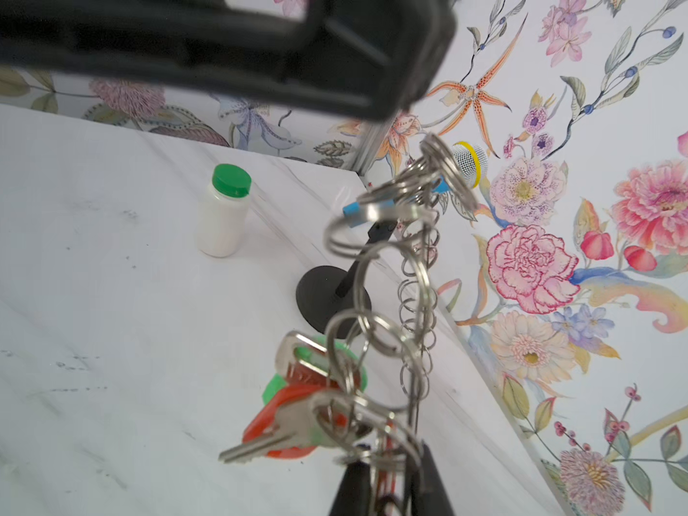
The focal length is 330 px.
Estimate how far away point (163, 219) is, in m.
0.422
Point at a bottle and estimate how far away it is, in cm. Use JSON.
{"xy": [223, 216], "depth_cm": 38.9}
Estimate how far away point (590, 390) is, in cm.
48.8
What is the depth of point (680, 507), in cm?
42.0
